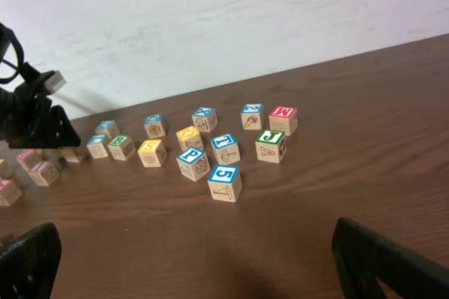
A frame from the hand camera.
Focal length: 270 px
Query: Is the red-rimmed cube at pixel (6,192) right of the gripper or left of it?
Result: Left.
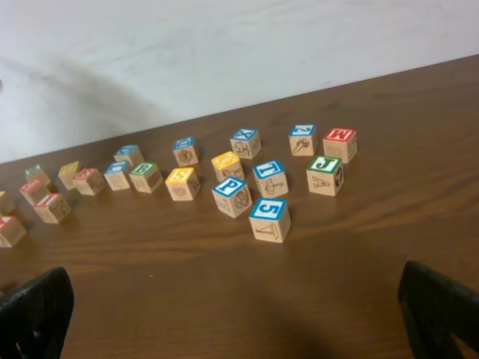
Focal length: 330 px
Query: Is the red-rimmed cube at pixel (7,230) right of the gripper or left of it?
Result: Left.
